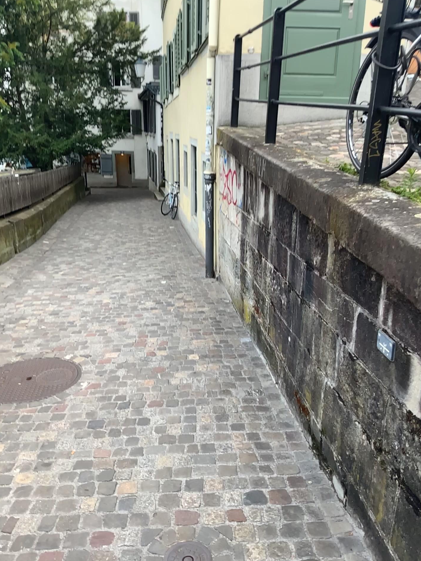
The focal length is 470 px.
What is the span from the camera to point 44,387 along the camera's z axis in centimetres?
338

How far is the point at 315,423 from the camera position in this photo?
8.17 feet

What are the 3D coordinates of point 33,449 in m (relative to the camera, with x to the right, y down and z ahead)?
(-0.98, 0.93, 2.61)

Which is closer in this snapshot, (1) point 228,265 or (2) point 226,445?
(2) point 226,445

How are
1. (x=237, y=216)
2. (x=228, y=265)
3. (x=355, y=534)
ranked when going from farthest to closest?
(x=228, y=265), (x=237, y=216), (x=355, y=534)

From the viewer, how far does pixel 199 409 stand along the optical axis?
3.00m

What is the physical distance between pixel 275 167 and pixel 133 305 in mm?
2579

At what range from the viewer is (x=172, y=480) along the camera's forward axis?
2329mm

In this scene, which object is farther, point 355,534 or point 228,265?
point 228,265

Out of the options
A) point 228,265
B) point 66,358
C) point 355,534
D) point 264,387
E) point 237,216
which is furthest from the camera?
point 228,265

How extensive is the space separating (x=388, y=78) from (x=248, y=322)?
2637mm

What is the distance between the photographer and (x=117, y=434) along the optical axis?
108 inches

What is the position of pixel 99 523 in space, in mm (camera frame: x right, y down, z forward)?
(-476, 1043, 2042)

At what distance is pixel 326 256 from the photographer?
2251mm

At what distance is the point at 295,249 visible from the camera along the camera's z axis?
2789 mm

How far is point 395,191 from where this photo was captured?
2.17m

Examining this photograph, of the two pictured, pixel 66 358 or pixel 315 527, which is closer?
pixel 315 527

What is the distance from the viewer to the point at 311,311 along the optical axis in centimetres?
255

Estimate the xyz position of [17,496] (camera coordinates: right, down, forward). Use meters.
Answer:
(-0.91, 1.02, 2.24)

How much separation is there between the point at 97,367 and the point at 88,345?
464mm

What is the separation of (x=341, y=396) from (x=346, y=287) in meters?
0.50

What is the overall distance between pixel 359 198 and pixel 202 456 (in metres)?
1.55

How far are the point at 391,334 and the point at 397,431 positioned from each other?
344 millimetres
